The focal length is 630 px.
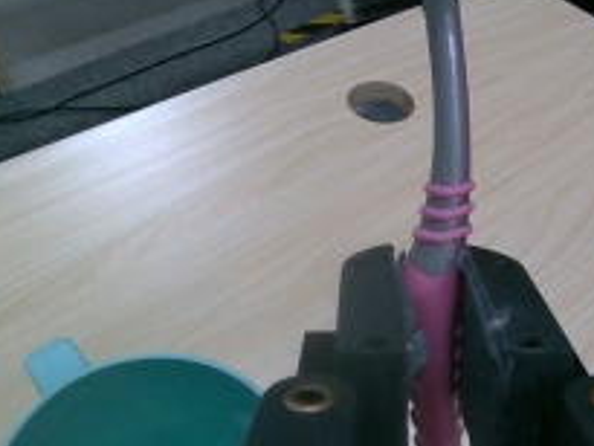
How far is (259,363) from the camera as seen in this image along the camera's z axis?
0.315 m

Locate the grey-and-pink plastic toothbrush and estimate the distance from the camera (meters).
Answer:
[447,175], 0.091 meters

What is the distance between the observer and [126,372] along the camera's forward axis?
0.668 ft

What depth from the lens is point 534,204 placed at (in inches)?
15.43

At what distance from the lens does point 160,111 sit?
445 millimetres

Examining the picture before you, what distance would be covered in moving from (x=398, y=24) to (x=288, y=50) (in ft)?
4.053

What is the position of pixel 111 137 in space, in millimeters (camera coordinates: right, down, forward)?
(-118, -54, 426)

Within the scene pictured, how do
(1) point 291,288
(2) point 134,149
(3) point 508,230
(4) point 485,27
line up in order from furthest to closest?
(4) point 485,27
(2) point 134,149
(3) point 508,230
(1) point 291,288

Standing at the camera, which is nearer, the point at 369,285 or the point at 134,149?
the point at 369,285

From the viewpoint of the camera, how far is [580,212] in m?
0.387

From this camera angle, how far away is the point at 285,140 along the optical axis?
1.404 ft

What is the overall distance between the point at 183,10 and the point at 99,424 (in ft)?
5.743

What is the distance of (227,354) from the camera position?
31.8 centimetres

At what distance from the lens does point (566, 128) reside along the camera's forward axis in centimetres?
44.5

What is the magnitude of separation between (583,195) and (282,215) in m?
0.198

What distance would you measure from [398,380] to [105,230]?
321 mm

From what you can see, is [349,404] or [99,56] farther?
[99,56]

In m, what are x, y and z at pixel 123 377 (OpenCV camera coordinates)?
(-0.055, 0.050, 0.205)
